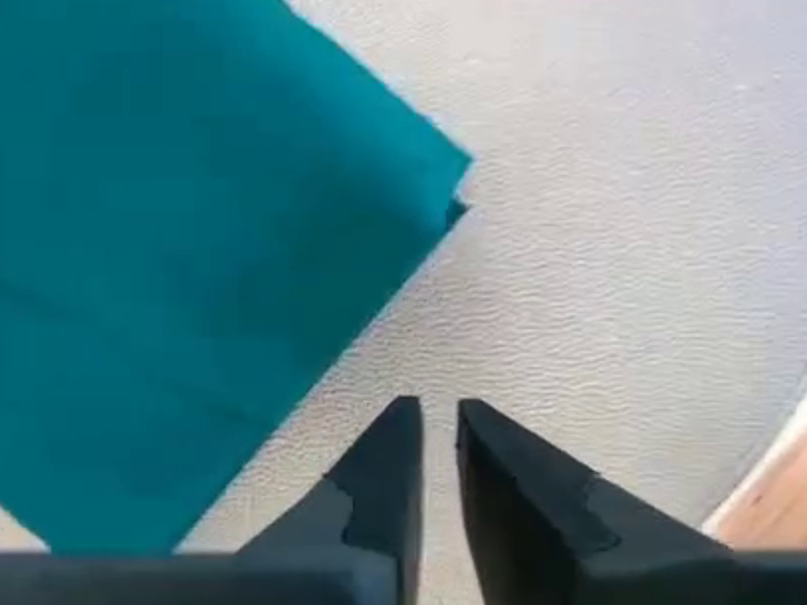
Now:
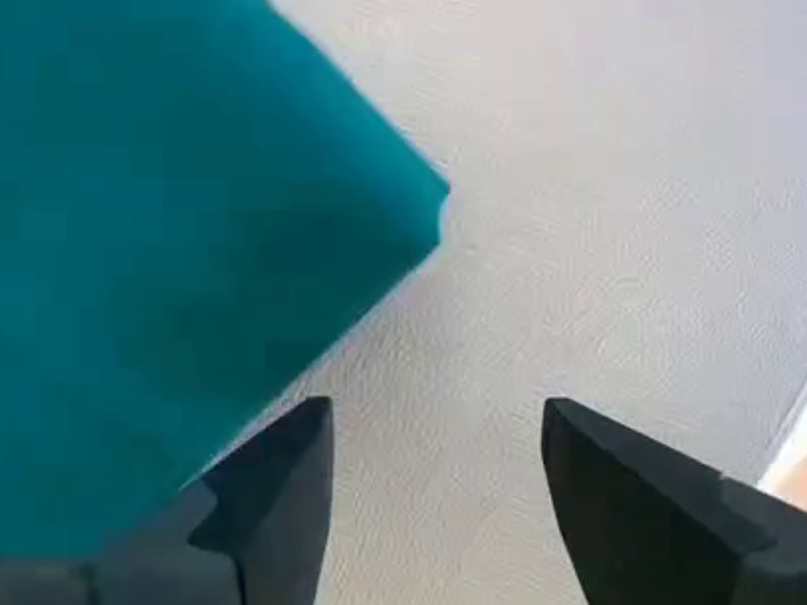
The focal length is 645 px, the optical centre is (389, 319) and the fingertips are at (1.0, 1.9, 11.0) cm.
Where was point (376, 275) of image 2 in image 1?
[400, 260]
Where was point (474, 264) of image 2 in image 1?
[498, 215]
